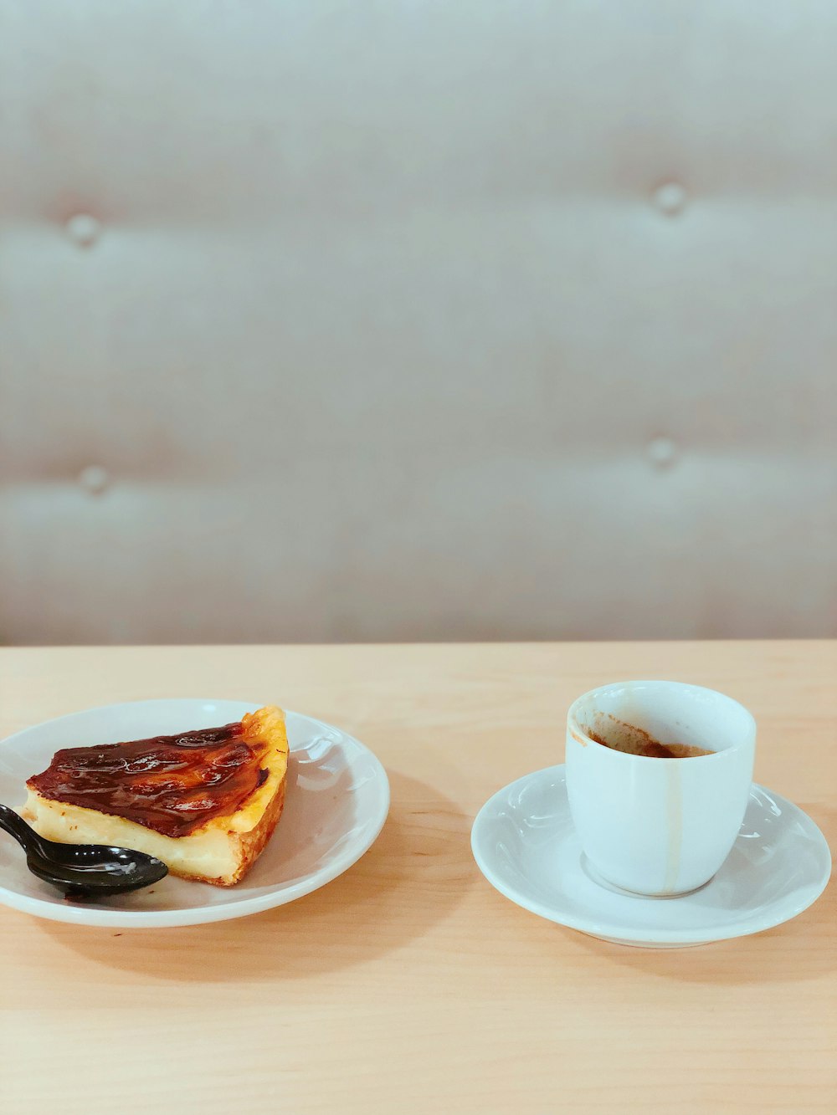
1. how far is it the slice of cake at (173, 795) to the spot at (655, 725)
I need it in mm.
175 mm
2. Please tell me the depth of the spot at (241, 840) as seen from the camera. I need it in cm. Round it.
50 cm
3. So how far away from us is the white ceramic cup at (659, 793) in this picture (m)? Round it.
0.47 m
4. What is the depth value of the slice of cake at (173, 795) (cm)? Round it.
53 cm
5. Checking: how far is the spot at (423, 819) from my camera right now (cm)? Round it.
56 cm
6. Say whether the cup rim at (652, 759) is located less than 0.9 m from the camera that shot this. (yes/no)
Yes
